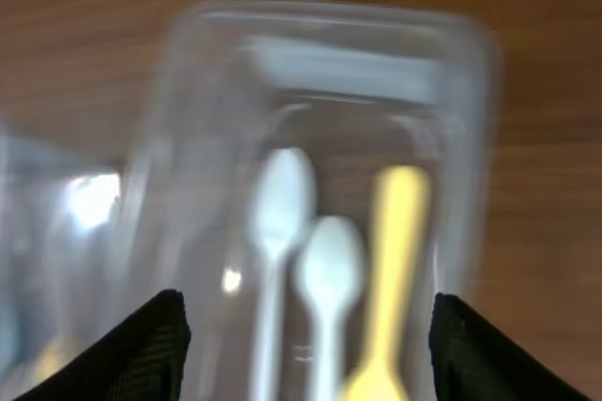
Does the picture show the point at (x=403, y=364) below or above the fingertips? below
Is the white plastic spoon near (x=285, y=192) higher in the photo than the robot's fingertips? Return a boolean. true
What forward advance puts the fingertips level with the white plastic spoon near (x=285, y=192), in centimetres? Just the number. 16.0
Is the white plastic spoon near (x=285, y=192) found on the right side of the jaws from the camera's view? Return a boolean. false
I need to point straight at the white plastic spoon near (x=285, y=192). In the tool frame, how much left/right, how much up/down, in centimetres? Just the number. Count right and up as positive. [-1.4, -6.4]
